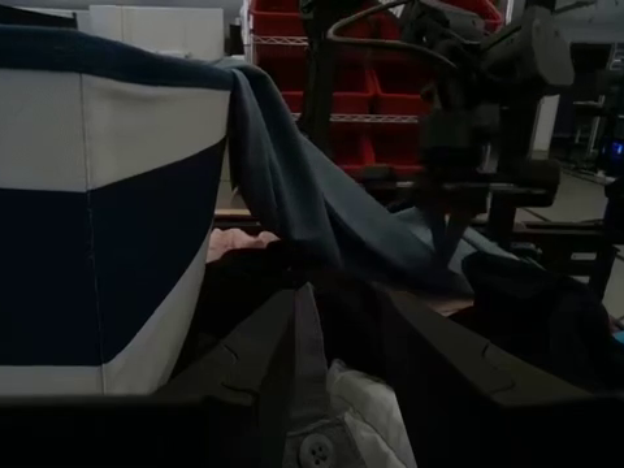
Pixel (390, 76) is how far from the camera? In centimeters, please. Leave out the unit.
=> 215.4
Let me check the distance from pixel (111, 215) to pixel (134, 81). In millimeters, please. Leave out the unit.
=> 43
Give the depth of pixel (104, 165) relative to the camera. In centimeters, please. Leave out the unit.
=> 12.6
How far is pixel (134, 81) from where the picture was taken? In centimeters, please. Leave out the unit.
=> 13.0
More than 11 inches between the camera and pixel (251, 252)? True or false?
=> True
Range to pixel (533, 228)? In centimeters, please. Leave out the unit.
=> 79.9
